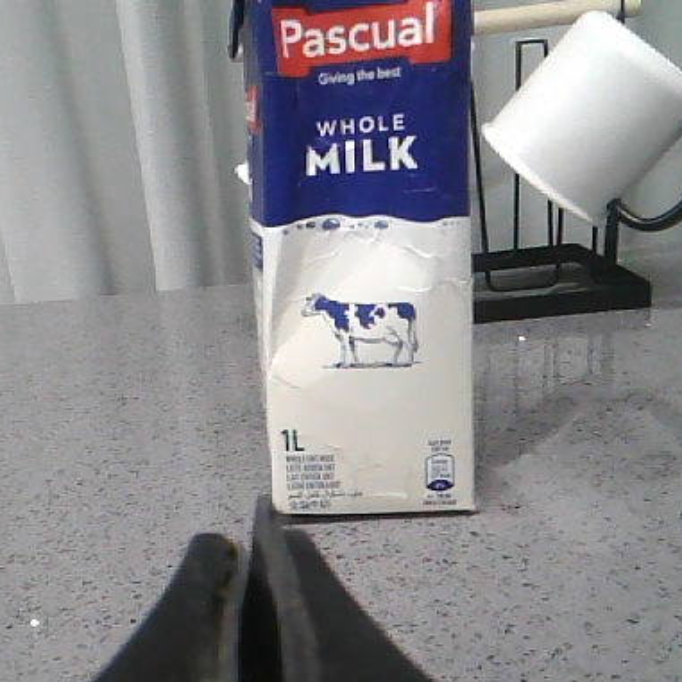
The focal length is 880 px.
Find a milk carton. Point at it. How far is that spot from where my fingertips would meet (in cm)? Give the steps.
Where the fingertips would meet: at (241, 644), depth ≈ 11.6 cm
Milk carton: at (367, 269), depth ≈ 29.7 cm
Forward = object depth - fingertip depth = 29.7 - 11.6 = 18.1 cm
Right of the fingertips ≈ 4.2 cm
Down from the fingertips ≈ -7.5 cm
Distance = sqrt(forward^2 + right^2 + down^2) = sqrt(18.1^2 + 4.2^2 + (-7.5)^2) = 20.0 cm
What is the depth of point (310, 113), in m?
0.285
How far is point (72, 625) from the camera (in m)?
0.290
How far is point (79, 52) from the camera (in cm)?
65.6
